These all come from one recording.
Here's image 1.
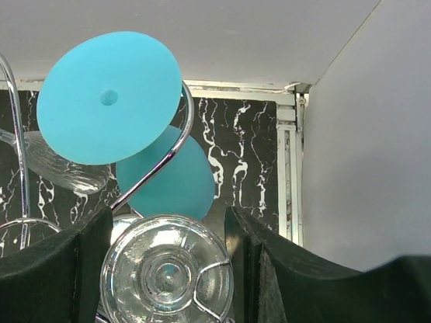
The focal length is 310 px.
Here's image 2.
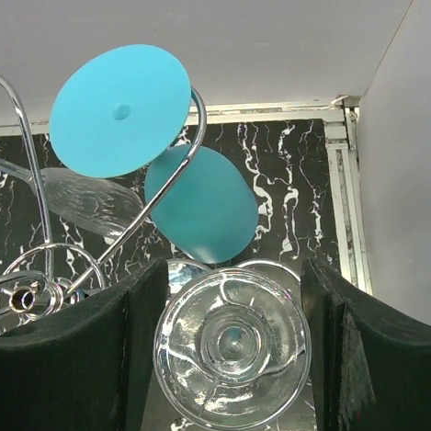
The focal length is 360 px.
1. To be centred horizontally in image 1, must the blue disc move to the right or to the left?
right
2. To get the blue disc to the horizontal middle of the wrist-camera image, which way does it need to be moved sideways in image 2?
right
